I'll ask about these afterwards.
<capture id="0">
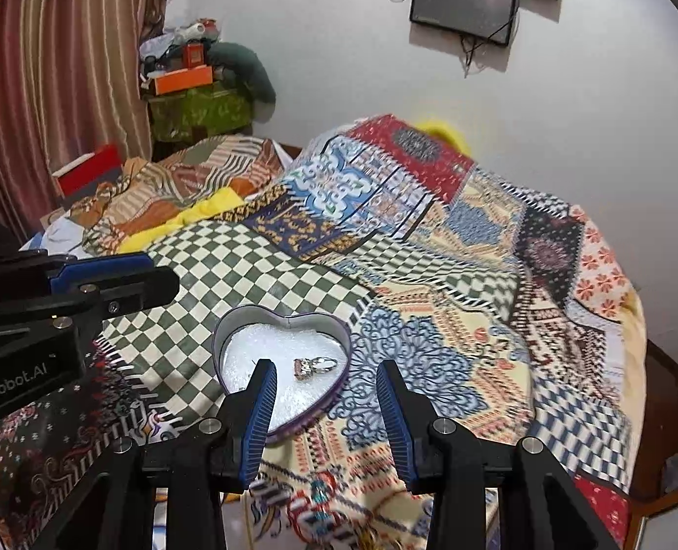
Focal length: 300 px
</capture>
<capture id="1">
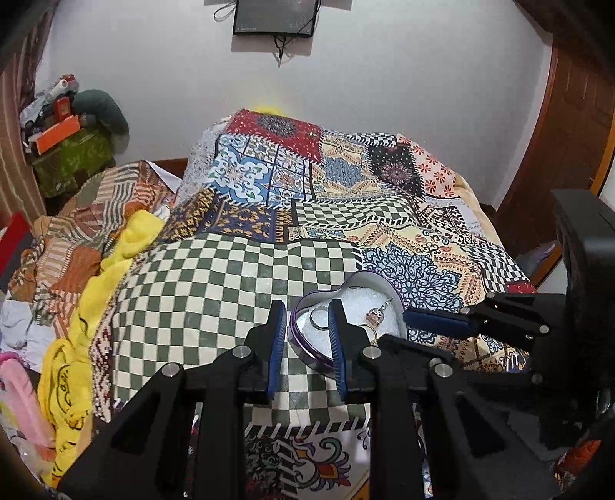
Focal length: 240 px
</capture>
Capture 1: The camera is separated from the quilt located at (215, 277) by 20.1 centimetres.
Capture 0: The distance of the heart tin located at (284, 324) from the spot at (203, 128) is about 114.0 centimetres.
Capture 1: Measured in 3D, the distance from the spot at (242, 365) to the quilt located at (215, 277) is 14.2 centimetres.
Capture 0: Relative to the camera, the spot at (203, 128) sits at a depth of 103.4 centimetres.
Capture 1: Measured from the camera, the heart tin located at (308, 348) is 16.6 centimetres away.
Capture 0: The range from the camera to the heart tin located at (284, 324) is 22.9 centimetres.
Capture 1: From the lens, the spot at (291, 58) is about 93.4 centimetres away.
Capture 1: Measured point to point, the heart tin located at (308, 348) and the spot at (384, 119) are 143.2 centimetres apart.
